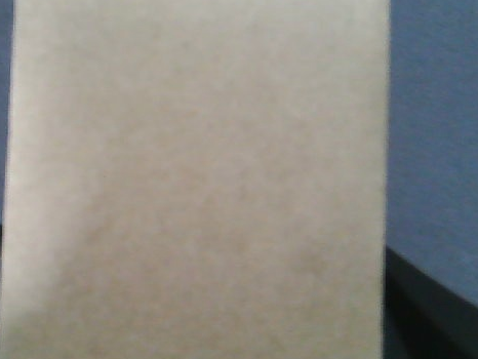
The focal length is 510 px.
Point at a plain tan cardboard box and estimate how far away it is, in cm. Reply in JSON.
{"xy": [195, 203], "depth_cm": 7.3}
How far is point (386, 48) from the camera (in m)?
0.073
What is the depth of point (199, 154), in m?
0.073
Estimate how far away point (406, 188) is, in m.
0.285
